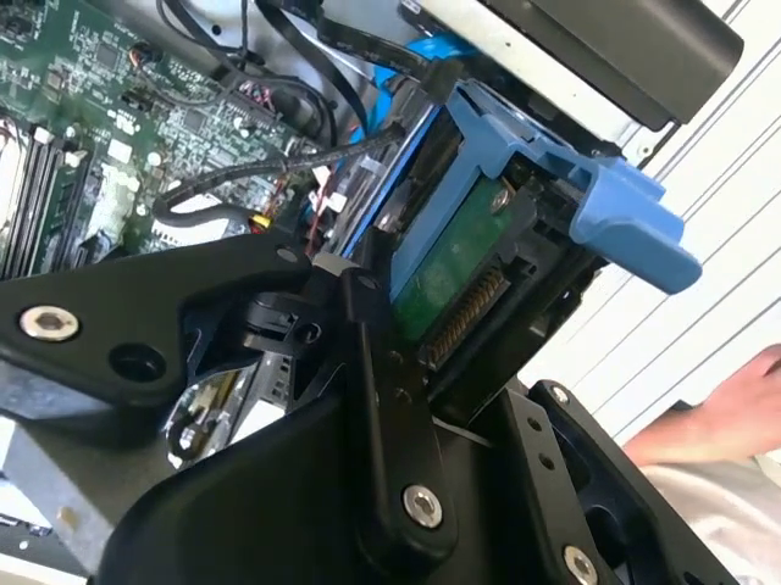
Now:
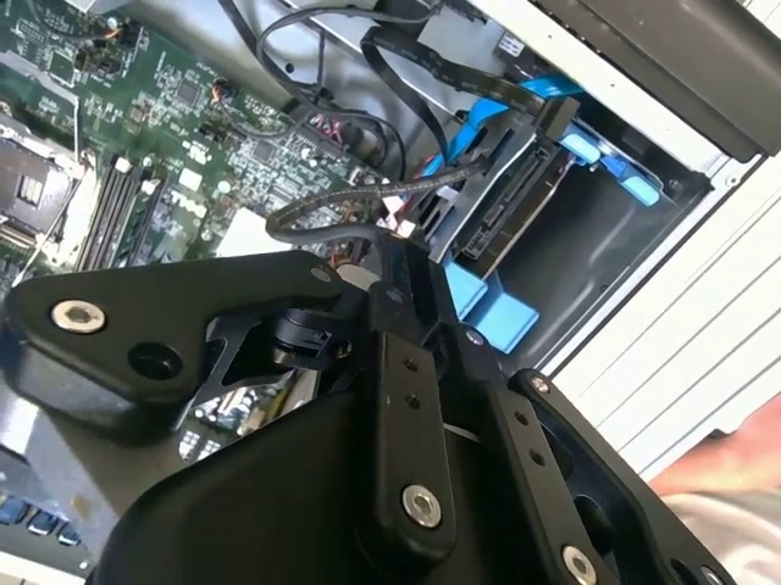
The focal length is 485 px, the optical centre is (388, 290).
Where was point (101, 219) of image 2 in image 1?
[30, 194]
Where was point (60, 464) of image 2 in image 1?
on the gripper
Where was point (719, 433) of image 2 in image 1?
[682, 404]
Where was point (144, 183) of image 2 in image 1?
[67, 155]
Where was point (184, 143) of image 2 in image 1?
[110, 112]
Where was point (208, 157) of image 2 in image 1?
[136, 127]
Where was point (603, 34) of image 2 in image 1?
out of view
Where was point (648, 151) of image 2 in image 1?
[556, 118]
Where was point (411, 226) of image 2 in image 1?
[343, 199]
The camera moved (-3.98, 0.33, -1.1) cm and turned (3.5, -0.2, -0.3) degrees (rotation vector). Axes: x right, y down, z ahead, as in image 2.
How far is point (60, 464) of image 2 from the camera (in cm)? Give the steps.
Same point in image 1: it moves with the camera, so can't triangulate
Depth by eye ≈ 6.6 cm
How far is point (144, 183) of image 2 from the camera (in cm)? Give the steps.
Same point in image 1: (67, 155)
Lens distortion: small
With the camera's turn undone = (67, 155) rotated by (-3.5, 0.2, 0.3) degrees = (75, 185)
Shift in x = 75 - 144 = -69 px
Pixels from centre = 75 - 388 = -313 px
Depth = (focal length * move right - pixels from centre * move ahead) / shift = (485 * (-3.98) - (-313) * (-1.1)) / (-69) = (-1930.3 - 344.3) / (-69) = -2274.6 / (-69) = 33.0 cm
